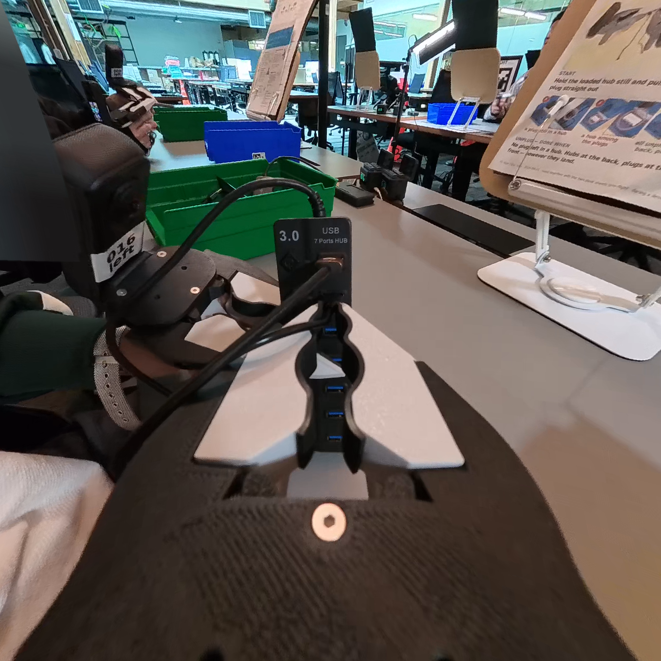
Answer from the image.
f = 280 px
Q: the depth at the instruction sheet located at (x=586, y=143) (cm)?
A: 29.0 cm
Q: the depth at the grey table located at (x=447, y=304) (cm)?
A: 39.3 cm
Q: the depth at the blue bin located at (x=250, y=139) (cm)?
A: 83.0 cm
Q: the depth at the spot at pixel (x=167, y=358) (cm)?
A: 16.3 cm
Q: the depth at the black USB hub located at (x=314, y=250) (cm)?
A: 16.1 cm
Q: the depth at the green bin located at (x=243, y=218) (cm)?
A: 41.8 cm
Q: Range to the thicker black lead located at (x=229, y=200) (cm)?
A: 16.6 cm
